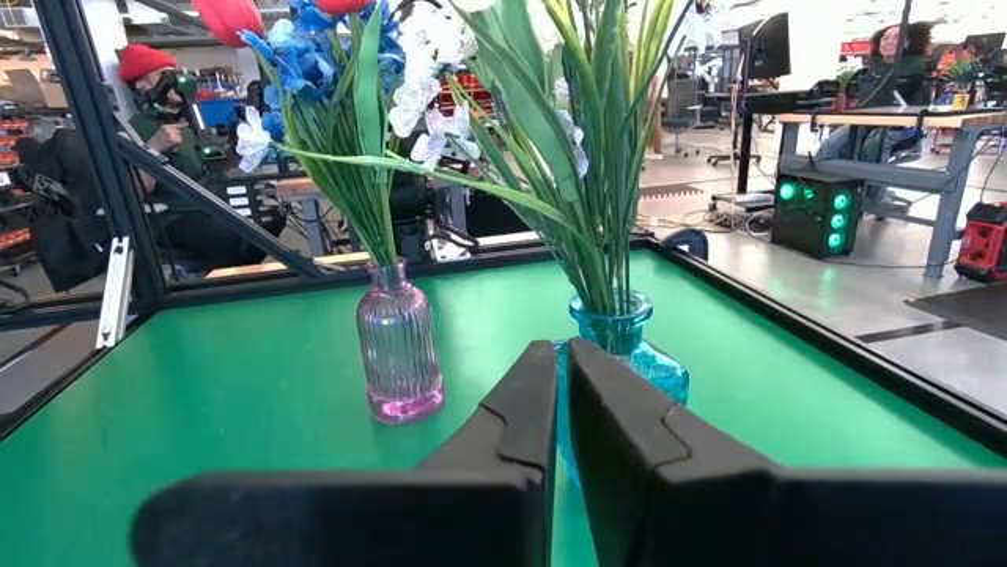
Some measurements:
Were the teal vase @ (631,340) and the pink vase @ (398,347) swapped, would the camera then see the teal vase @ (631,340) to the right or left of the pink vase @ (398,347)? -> left
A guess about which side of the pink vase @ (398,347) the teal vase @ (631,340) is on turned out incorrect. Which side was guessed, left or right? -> left
